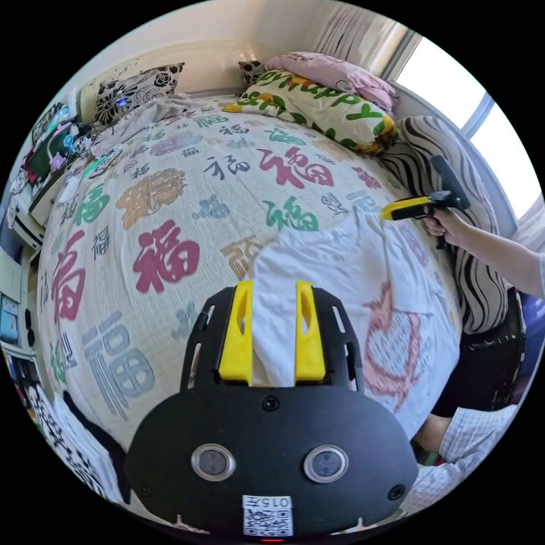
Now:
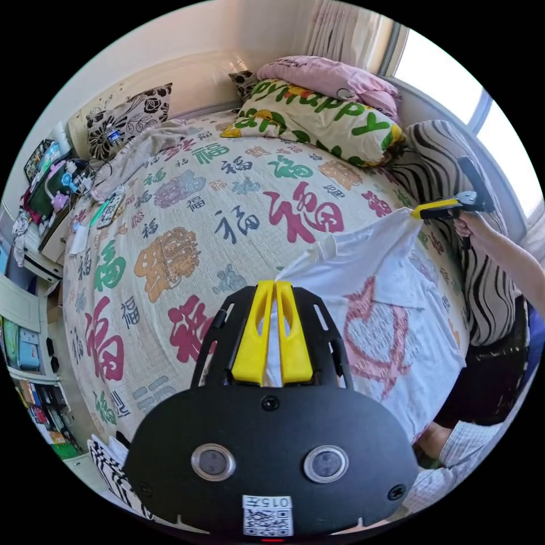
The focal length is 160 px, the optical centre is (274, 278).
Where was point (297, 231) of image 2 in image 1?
[286, 177]
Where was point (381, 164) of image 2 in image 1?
[373, 153]
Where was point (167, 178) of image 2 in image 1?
[166, 136]
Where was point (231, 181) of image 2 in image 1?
[227, 140]
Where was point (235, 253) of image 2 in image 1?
[222, 186]
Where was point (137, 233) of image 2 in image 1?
[127, 176]
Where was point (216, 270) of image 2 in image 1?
[199, 199]
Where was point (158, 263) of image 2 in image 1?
[142, 195]
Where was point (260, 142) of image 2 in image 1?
[258, 118]
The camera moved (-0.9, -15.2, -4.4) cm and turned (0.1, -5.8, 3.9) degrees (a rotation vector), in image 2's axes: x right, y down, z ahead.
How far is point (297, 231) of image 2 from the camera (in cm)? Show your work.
Same point in image 1: (286, 177)
Lens distortion: too large to triangulate
Depth by eye ≈ 43.8 cm
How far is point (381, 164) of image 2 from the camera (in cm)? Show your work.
Same point in image 1: (373, 153)
Lens distortion: too large to triangulate
Depth by eye ≈ 69.1 cm
